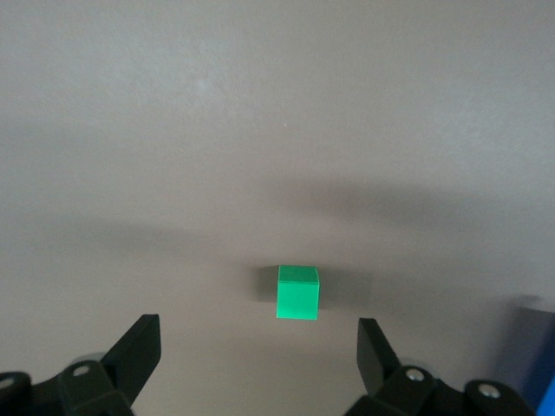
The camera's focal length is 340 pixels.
Operator: Measure how far the green cube is from the gripper's fingertips. Measure in centimetres. Reply in plain English.
Robot: About 10.7 cm from the green cube.
